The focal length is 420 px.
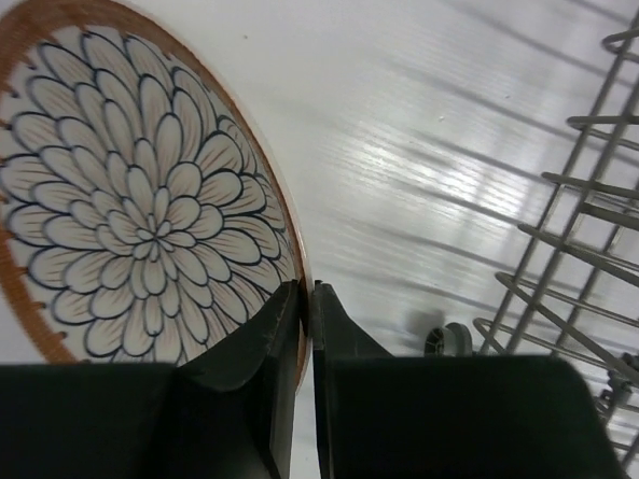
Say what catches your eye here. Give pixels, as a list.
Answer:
- tilted flower-patterned plate (128, 205)

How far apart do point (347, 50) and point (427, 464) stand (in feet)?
0.753

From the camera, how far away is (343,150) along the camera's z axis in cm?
24.0

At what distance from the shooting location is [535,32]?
232 mm

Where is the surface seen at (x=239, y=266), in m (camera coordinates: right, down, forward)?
(-0.037, 0.013, 0.198)

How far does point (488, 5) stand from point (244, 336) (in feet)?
0.746

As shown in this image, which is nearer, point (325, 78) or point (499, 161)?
point (325, 78)

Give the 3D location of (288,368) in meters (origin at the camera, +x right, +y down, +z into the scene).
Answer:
(-0.007, 0.029, 0.096)

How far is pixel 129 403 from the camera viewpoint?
0.032 m

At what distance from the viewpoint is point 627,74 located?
238mm

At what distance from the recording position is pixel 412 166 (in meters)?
0.247

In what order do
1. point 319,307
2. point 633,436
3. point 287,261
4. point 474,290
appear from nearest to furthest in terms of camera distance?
point 319,307
point 287,261
point 474,290
point 633,436

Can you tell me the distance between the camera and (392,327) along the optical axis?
0.273m

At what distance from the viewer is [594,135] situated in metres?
0.247

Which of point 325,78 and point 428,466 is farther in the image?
point 325,78

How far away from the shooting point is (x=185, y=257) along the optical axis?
0.692ft

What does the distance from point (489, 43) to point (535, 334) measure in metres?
0.184

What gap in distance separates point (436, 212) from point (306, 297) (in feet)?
0.451
